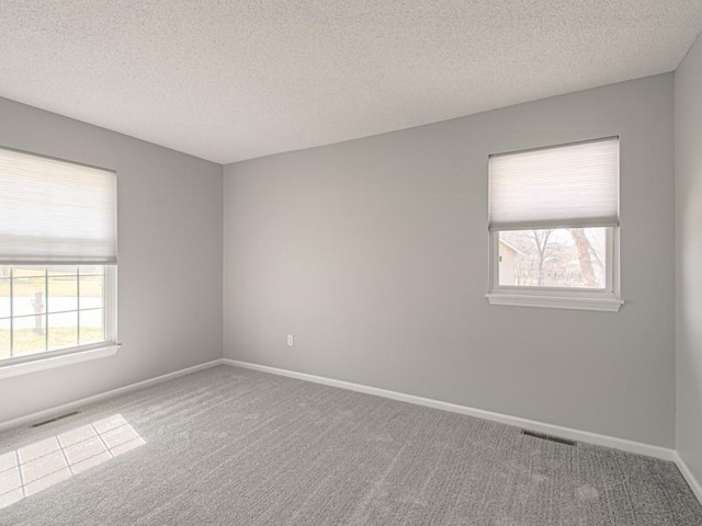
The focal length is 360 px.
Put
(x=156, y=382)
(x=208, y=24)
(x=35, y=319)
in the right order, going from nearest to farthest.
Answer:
(x=208, y=24)
(x=35, y=319)
(x=156, y=382)

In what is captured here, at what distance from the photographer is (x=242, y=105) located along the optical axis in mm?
2984

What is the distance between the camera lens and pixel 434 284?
334cm

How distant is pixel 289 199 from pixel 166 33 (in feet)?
7.50

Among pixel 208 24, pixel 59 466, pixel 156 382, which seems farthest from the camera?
pixel 156 382

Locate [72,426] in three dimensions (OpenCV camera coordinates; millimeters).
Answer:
(-2229, 1314, 2900)

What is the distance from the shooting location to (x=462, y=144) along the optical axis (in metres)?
3.21

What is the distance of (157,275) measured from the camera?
3.95 m

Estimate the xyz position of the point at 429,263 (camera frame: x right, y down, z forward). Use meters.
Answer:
(0.73, 0.01, 3.37)

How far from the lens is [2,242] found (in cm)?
285

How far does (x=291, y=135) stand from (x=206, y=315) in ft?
8.02

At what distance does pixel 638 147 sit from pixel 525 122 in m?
0.79

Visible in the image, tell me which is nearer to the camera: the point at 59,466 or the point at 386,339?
the point at 59,466

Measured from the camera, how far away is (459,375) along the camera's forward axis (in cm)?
322

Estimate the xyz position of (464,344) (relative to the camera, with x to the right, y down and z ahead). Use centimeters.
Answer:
(100, 72, 319)

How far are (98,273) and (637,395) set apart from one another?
466cm

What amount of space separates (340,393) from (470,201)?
2.24 metres

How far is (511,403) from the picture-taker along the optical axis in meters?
2.98

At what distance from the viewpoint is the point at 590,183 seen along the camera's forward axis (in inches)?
107

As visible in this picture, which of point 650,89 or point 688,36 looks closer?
point 688,36

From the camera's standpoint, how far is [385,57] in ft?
7.55

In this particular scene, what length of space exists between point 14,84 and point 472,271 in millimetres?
3783
